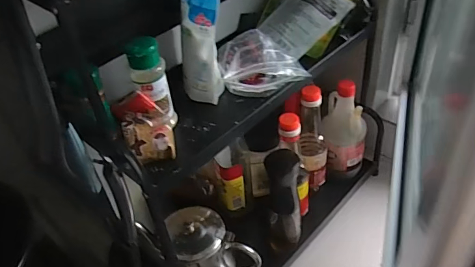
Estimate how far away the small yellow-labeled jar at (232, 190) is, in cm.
75.7
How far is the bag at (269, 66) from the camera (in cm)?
59.3
